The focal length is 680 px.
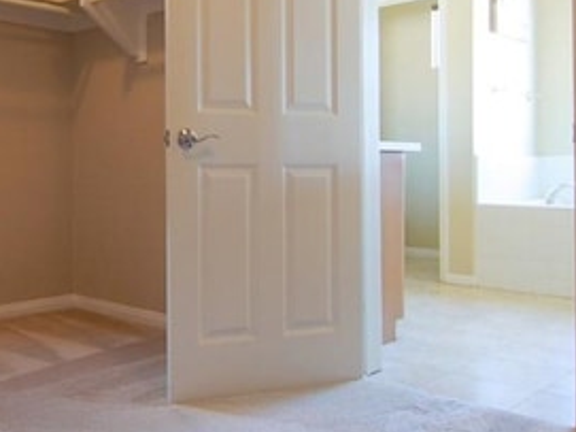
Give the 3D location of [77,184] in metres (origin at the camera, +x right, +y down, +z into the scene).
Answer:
(-1.24, -0.19, 3.89)

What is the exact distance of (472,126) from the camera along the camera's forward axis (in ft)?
16.4

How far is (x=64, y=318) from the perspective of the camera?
365cm

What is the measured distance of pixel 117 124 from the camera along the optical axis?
3.62m

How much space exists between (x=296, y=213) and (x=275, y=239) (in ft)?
0.42

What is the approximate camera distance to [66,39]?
151 inches

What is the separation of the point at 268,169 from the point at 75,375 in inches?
44.2

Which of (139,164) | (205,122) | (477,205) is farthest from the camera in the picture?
(477,205)

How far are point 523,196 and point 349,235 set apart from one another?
131 inches

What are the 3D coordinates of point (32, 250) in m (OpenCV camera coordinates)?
(-1.45, 0.19, 3.75)

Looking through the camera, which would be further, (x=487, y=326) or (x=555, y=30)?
(x=555, y=30)

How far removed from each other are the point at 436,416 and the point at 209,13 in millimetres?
1567

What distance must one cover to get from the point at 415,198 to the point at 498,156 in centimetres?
124

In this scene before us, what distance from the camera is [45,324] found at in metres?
3.49

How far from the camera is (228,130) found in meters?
2.44

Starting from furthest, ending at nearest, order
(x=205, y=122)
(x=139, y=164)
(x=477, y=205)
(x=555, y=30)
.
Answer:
1. (x=555, y=30)
2. (x=477, y=205)
3. (x=139, y=164)
4. (x=205, y=122)

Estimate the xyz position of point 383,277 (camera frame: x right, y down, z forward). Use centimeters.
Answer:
(42, 27, 324)

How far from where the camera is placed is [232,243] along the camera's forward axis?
2494 millimetres

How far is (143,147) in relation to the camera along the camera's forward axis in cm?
351

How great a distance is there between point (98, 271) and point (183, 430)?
1.84 m

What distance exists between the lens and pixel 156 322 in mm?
3509

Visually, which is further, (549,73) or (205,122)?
(549,73)
